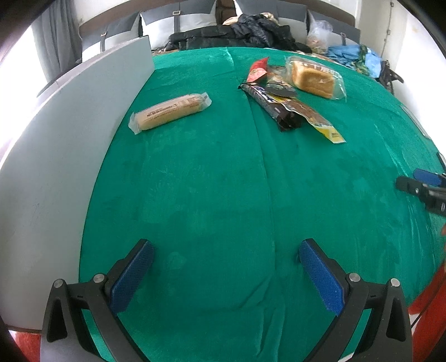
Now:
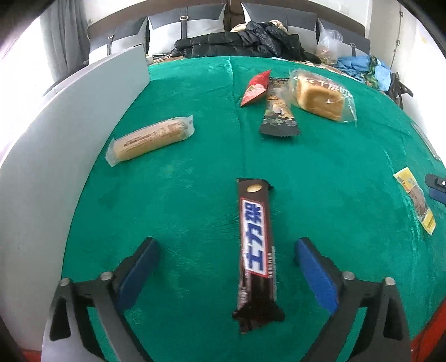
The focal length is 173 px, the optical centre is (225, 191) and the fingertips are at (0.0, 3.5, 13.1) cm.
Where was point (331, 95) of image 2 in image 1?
[323, 76]
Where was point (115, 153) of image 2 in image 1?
[138, 123]
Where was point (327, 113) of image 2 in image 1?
[320, 91]
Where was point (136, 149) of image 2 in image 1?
[159, 118]
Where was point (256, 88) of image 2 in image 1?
[258, 71]
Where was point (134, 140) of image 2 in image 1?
[156, 111]
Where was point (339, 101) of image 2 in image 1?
[330, 81]
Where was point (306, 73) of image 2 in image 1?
[300, 59]
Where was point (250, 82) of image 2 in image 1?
[251, 67]
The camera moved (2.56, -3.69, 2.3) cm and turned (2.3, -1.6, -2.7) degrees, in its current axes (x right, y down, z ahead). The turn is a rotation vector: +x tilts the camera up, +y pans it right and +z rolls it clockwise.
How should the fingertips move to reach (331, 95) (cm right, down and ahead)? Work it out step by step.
Match in image 1: (323, 76)
Lens distortion: too large to triangulate
Depth by eye ≈ 18.0 cm
Right of the camera ≈ 14.9 cm
Down from the camera ≈ -13.5 cm
Offset = (right, down, depth) − fingertips = (14.9, -13.5, 18.0) − (0.0, 3.5, 13.1) = (14.9, -17.0, 4.9) cm
Between the fingers? no
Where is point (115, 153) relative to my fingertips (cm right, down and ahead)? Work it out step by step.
Match in image 1: (138, 123)
Lens distortion: too large to triangulate
Depth by eye ≈ 15.4 cm
Right of the camera ≈ -11.8 cm
Down from the camera ≈ -4.0 cm
Offset = (right, down, depth) − fingertips = (-11.8, -4.0, 15.4) − (0.0, 3.5, 13.1) = (-11.8, -7.5, 2.3) cm
Between the fingers? no
